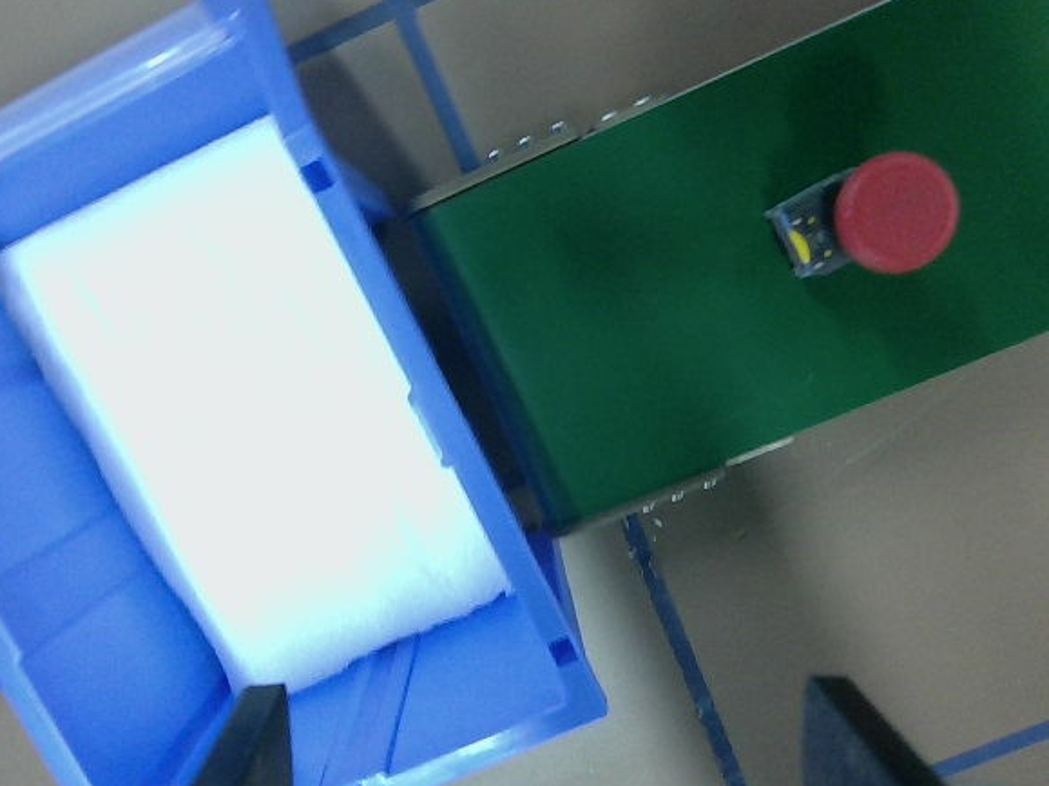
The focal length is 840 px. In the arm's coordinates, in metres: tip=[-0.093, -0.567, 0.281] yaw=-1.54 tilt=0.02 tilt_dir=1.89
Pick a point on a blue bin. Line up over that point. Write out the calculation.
Blue bin: at (104, 667)
Going straight down, the gripper lands at: (518, 515)
Error right in the picture ~ -0.175 m
Error up in the picture ~ -0.075 m
Picture right, in the arm's axes = (cos(yaw), sin(yaw)) = (cos(-1.54), sin(-1.54)) = (0.031, -1.000)
Picture up, in the arm's axes = (-sin(yaw), cos(yaw)) = (1.000, 0.031)
Move = error right * picture right + error up * picture up = -0.175 * (0.031, -1.000) + (-0.075) * (1.000, 0.031) = (-0.080, 0.173) m
Target = tip + move = (-0.093, -0.567) + (-0.080, 0.173) = (-0.173, -0.394) m
Distance to move = sqrt((-0.080)**2 + 0.173**2) = 0.191 m
Lined up already (within 0.02 m)? 0.191 >= 0.02, so no
